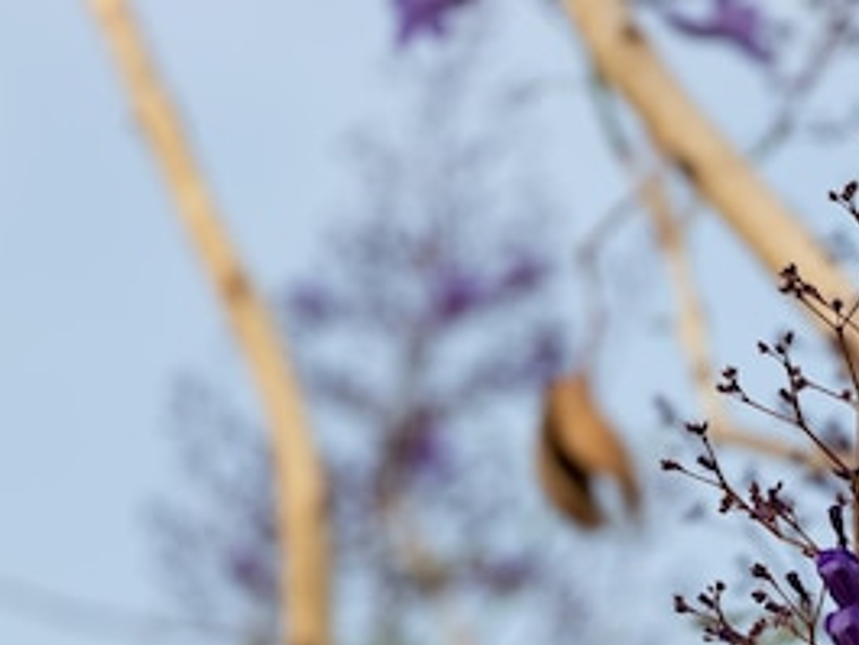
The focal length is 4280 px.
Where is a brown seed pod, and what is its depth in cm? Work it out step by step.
Pixel: (581, 455)
Edges: (559, 377), (598, 526)
Size in the image = sqrt((598 - 559)^2 + (526 - 377)^2) = 154 px
Physical size: about 4.4 cm
Depth = focal length * physical size / size in the image = 4280 * 4.4 / 154 = 122.3 cm
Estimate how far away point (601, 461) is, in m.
1.22
